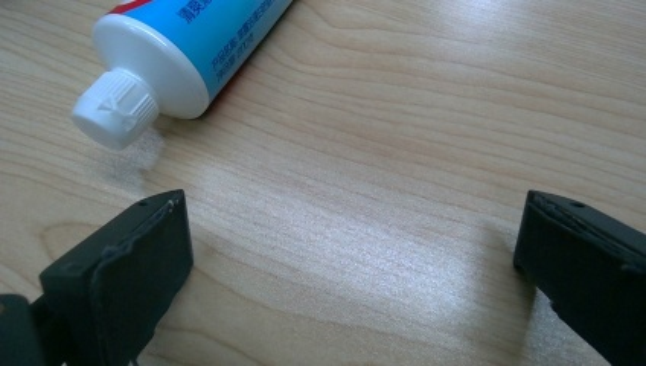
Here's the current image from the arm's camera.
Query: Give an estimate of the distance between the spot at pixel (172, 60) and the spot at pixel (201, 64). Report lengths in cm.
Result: The spot at pixel (172, 60) and the spot at pixel (201, 64) are 0.8 cm apart.
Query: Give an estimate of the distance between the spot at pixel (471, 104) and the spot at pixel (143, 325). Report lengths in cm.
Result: The spot at pixel (471, 104) and the spot at pixel (143, 325) are 12.3 cm apart.
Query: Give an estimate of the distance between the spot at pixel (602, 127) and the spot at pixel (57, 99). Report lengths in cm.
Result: The spot at pixel (602, 127) and the spot at pixel (57, 99) are 20.5 cm apart.
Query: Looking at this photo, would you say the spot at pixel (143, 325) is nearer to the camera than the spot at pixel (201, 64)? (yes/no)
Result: yes
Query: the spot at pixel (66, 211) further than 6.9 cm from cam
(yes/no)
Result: yes
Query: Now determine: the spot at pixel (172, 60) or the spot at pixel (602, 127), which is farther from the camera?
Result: Between the spot at pixel (172, 60) and the spot at pixel (602, 127), the more distant from the lens is the spot at pixel (602, 127).
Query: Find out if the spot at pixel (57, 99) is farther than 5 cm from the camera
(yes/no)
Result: yes
